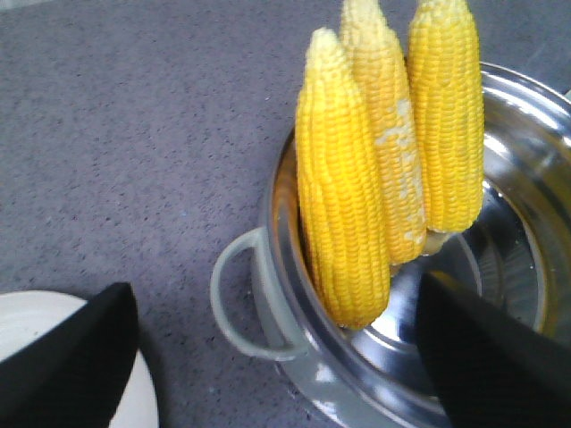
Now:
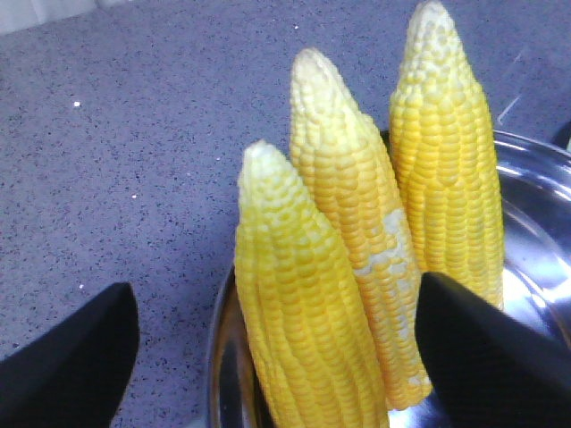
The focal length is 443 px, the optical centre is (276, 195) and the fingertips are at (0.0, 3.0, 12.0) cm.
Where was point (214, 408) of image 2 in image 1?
[273, 213]
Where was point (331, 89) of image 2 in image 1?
[370, 6]
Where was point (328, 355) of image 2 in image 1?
[351, 176]
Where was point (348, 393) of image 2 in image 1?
[361, 209]
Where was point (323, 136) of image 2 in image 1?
[361, 37]
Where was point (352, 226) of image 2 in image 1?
[374, 105]
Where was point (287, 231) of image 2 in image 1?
[334, 85]
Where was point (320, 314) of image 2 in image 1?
[349, 145]
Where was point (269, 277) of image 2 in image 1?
[319, 117]
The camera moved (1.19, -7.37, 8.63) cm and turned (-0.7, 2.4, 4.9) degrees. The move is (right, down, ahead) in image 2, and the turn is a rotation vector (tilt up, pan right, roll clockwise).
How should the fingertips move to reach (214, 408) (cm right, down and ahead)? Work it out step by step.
Same point in image 1: (273, 213)
Lens distortion: small
Without the rotation = (273, 213) rotated by (0.7, -2.4, -4.9) degrees = (256, 209)
Disparity in y = 209 - 408 = -199 px
Pixels from centre = 209 - 195 = 14 px
Depth = (focal length · move down - pixels from centre · move ahead) / disparity = (443 · (-7.37) - 14 · 8.63) / (-199) = (-3264.91 - 120.82) / (-199) = -3385.73 / (-199) = 17.0 cm
Right of the camera = (x - centre x) · depth / focal length = (214 - 276) · 17.0 / 443 = -2.4 cm
Down from the camera = (y - centre y) · depth / focal length = (408 - 195) · 17.0 / 443 = 8.2 cm
From the fingertips = (right, down, depth) - fingertips = (-2.4, 8.2, 17.0) - (0.0, 3.0, 12.0) = (-2.4, 5.2, 5.0) cm
If I closed now, would that point be between the fingertips? no
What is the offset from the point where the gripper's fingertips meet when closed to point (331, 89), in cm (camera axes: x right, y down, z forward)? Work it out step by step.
Same point in image 1: (370, 6)
Lens distortion: small
Without the rotation = (370, 6) rotated by (0.7, -2.4, -4.9) degrees = (335, -6)
Disparity in y = -6 - 89 = -95 px
Pixels from centre = -6 - 195 = -201 px
Depth = (focal length · move down - pixels from centre · move ahead) / disparity = (443 · (-7.37) - (-201) · 8.63) / (-95) = (-3264.91 - (-1734.63)) / (-95) = -1530.28 / (-95) = 16.1 cm
Right of the camera = (x - centre x) · depth / focal length = (331 - 276) · 16.1 / 443 = 2.0 cm
Down from the camera = (y - centre y) · depth / focal length = (89 - 195) · 16.1 / 443 = -3.9 cm
From the fingertips = (right, down, depth) - fingertips = (2.0, -3.9, 16.1) - (0.0, 3.0, 12.0) = (2.0, -6.9, 4.1) cm
If I closed now, would that point be between the fingertips? no
